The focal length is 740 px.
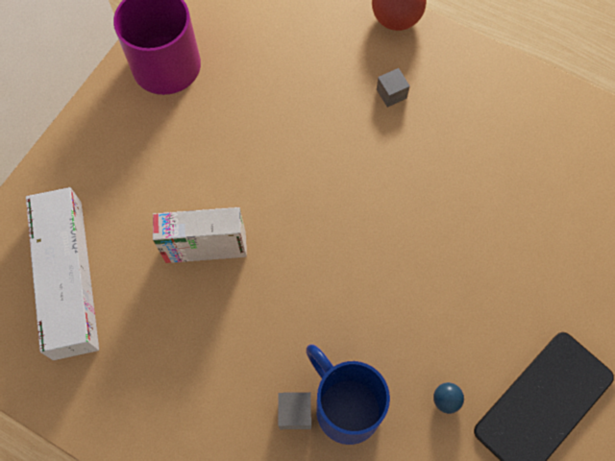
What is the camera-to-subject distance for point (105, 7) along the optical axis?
1.427 m

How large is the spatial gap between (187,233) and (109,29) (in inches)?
34.18

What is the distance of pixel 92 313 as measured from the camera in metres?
0.792

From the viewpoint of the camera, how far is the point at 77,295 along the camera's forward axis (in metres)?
0.765

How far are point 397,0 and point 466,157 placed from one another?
202mm

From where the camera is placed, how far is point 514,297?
0.805 m

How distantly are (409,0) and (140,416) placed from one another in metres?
0.557

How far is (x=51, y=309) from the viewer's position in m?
0.760

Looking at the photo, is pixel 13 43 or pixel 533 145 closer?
pixel 533 145

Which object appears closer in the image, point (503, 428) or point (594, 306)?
point (503, 428)

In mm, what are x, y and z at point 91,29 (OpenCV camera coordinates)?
(-412, -384, 1423)

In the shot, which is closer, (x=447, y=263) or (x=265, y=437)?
(x=265, y=437)

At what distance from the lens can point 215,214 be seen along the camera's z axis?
30.02 inches

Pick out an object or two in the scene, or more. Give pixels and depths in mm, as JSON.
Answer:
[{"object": "ball", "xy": [449, 398], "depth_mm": 736}, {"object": "mug", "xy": [349, 398], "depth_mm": 763}]

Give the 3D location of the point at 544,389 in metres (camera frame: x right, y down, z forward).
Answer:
(0.242, 0.162, 0.761)

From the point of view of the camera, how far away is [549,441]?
0.742 m

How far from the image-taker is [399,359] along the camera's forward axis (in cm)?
78.1

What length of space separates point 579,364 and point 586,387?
0.079ft
